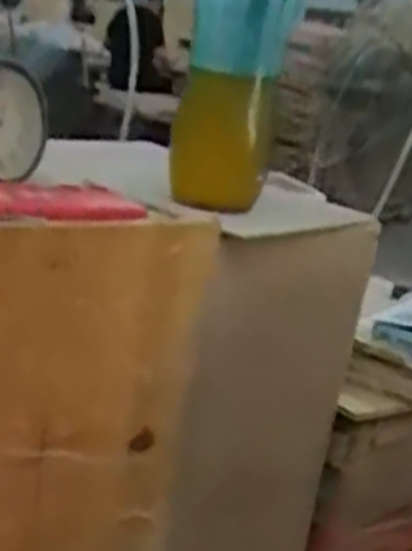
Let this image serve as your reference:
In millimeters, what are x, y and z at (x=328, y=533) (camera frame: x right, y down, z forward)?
(117, 246, 884)

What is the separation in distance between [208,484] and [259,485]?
55mm

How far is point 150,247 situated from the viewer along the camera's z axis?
62.0cm

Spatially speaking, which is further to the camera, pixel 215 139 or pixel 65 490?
pixel 215 139

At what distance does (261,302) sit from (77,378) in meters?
0.173

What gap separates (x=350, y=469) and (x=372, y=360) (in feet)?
0.338

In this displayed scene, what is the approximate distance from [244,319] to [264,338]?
0.029m

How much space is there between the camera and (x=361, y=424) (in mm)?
848

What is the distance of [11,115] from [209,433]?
0.944 ft

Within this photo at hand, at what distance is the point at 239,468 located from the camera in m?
0.757

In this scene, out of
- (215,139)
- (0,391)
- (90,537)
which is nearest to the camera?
(0,391)

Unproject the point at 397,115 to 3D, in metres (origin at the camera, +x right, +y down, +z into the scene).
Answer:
(0.397, -0.331, 2.062)

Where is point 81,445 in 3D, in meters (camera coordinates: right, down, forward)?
(-0.083, 0.114, 0.614)

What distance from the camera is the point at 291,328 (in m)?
0.737

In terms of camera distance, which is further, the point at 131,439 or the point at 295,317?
the point at 295,317

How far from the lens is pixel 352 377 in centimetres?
87.7

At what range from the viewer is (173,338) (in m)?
0.640

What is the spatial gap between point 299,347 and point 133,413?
174 millimetres

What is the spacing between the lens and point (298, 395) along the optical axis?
0.769 metres

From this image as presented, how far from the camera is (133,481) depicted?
651 millimetres

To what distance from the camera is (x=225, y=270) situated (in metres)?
0.673

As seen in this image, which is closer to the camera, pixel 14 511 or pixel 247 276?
pixel 14 511

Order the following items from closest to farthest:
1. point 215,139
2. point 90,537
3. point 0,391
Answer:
point 0,391 → point 90,537 → point 215,139
